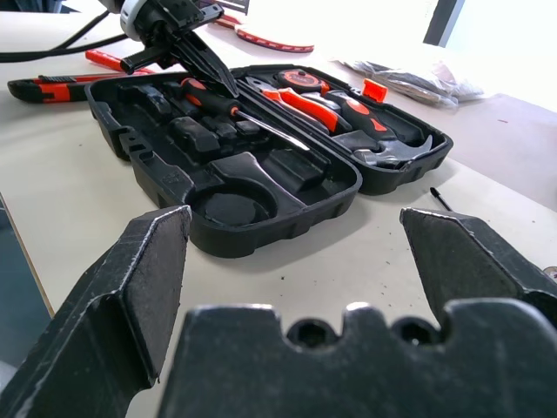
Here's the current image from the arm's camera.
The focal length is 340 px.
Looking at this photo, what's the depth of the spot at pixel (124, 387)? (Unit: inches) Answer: 2.5 inches
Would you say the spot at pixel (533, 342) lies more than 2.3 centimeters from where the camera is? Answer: Yes
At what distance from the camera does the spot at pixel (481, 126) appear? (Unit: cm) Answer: 48.0 centimeters
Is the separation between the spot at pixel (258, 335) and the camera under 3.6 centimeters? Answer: No
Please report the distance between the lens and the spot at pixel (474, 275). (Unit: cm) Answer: 6.8 centimeters
